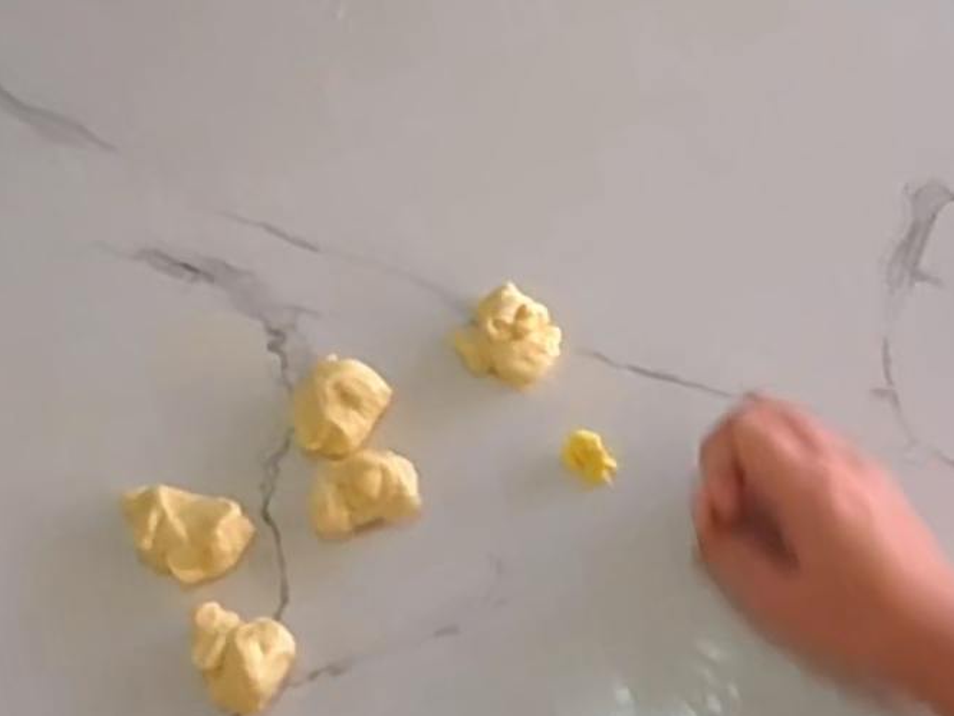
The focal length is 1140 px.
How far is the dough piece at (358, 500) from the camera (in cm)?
47.0
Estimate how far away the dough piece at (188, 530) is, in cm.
46.5
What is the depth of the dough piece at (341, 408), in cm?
49.1
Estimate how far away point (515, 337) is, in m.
0.495
